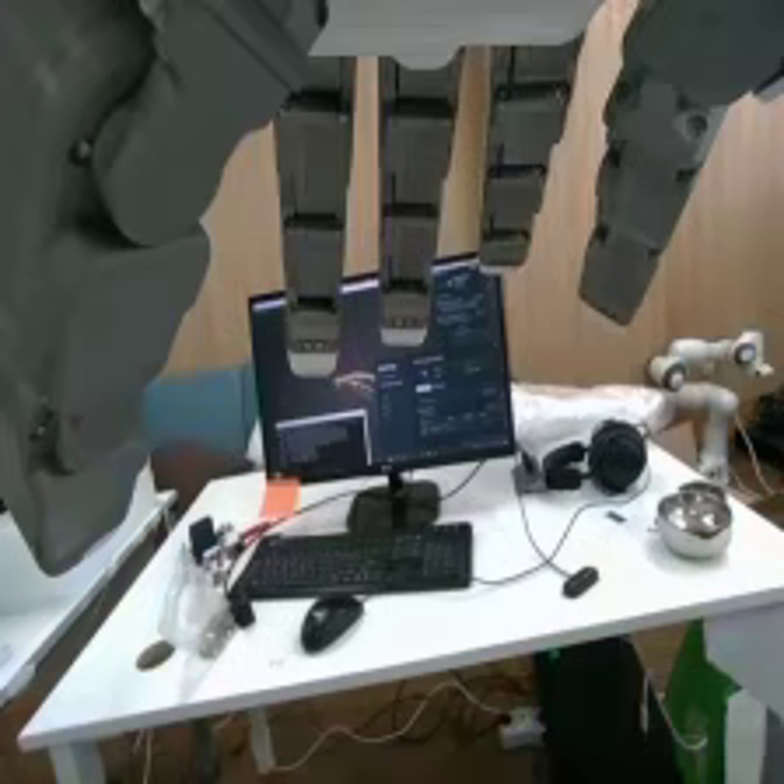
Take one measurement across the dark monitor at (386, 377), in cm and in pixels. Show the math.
Physical size ≈ 52.9 cm
Edges: (261, 394), (507, 361)
Size in the image = √((507 - 261)² + (394 - 361)²) = 248 px
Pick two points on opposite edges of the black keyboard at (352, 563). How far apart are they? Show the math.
Physical size ≈ 43.7 cm
Edges: (241, 572), (472, 555)
Size in the image = √((472 - 241)² + (572 - 555)²) = 232 px
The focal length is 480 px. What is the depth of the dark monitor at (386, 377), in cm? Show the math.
Distance = focal length × physical size / size in the image = 480 × 52.9 / 248 = 102.4 cm
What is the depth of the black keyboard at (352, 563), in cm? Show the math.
Distance = focal length × physical size / size in the image = 480 × 43.7 / 232 = 90.4 cm
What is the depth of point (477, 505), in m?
1.024
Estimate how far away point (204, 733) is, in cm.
147.9
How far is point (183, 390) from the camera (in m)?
2.495
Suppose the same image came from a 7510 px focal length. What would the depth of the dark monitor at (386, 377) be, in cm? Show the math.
Distance = focal length × physical size / size in the image = 7510 × 52.9 / 248 = 1601.9 cm
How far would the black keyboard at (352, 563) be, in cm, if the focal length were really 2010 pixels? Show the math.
Distance = focal length × physical size / size in the image = 2010 × 43.7 / 232 = 378.6 cm
